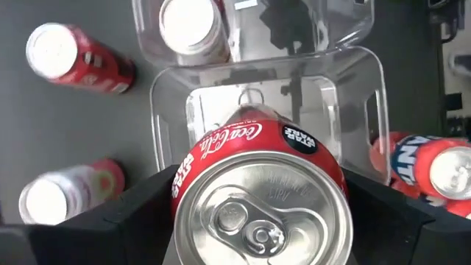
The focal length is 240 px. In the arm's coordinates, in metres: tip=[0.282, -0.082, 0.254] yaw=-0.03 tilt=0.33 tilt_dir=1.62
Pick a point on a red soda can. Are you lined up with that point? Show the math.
Red soda can: pixel (257, 185)
Where the gripper would land: (259, 176)
Error right in the picture ≈ -0.003 m
Error up in the picture ≈ 0.004 m
Picture right, in the arm's axes = (cos(yaw), sin(yaw)) = (cos(-0.03), sin(-0.03)) = (1.000, -0.030)
Picture up, in the arm's axes = (-sin(yaw), cos(yaw)) = (0.030, 1.000)
Move = error right · picture right + error up · picture up = -0.003 · (1.000, -0.030) + 0.004 · (0.030, 1.000) = (-0.003, 0.004) m
Goal = tip + move = (0.282, -0.082) + (-0.003, 0.004) = (0.279, -0.078) m
Length of the move = √((-0.003)² + 0.004²) = 0.005 m
Lined up (within 0.02 m)? 0.005 < 0.02, so yes
